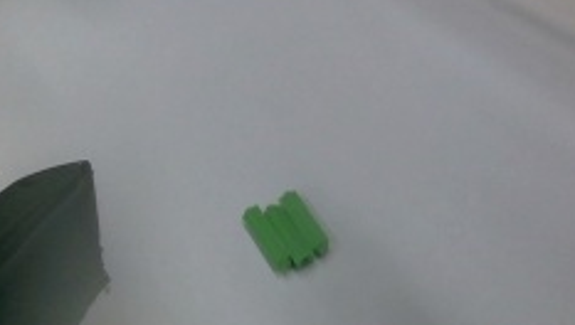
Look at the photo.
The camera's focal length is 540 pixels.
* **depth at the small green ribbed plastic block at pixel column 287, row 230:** 186 millimetres
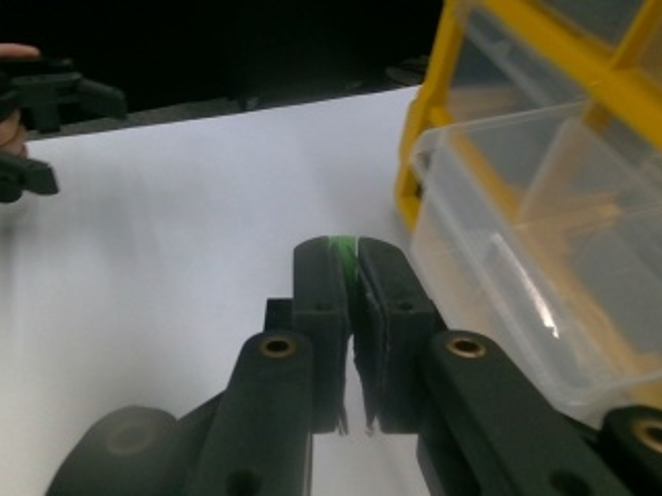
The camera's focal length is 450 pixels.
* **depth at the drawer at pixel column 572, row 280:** 236 millimetres
